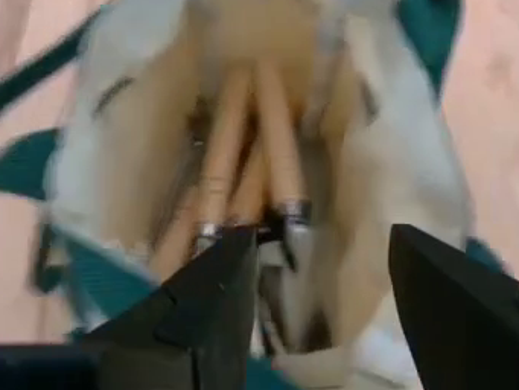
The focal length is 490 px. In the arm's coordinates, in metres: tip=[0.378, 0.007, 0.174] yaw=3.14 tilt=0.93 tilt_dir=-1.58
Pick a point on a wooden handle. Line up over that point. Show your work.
Wooden handle: pixel (282, 156)
Where the gripper would land: (293, 351)
Offset right in the image ~ -0.003 m
Offset up in the image ~ 0.095 m
Image right, in the arm's axes = (cos(yaw), sin(yaw)) = (cos(3.14), sin(3.14)) = (-1.000, 0.002)
Image up, in the arm's axes = (-sin(yaw), cos(yaw)) = (-0.002, -1.000)
Move = offset right * image right + offset up * image up = -0.003 * (-1.000, 0.002) + 0.095 * (-0.002, -1.000) = (0.003, -0.095) m
Goal = tip + move = (0.378, 0.007) + (0.003, -0.095) = (0.381, -0.088) m
Length of the move = sqrt(0.003**2 + (-0.095)**2) = 0.095 m
Already lined up (within 0.02 m)? 0.095 >= 0.02, so no
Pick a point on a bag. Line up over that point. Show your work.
Bag: pixel (204, 12)
Where the gripper would land: (293, 351)
Offset right in the image ~ -0.042 m
Offset up in the image ~ 0.146 m
Image right, in the arm's axes = (cos(yaw), sin(yaw)) = (cos(3.14), sin(3.14)) = (-1.000, 0.002)
Image up, in the arm's axes = (-sin(yaw), cos(yaw)) = (-0.002, -1.000)
Move = offset right * image right + offset up * image up = -0.042 * (-1.000, 0.002) + 0.146 * (-0.002, -1.000) = (0.042, -0.146) m
Goal = tip + move = (0.378, 0.007) + (0.042, -0.146) = (0.420, -0.139) m
Length of the move = sqrt(0.042**2 + (-0.146)**2) = 0.152 m
Already lined up (within 0.02 m)? 0.152 >= 0.02, so no
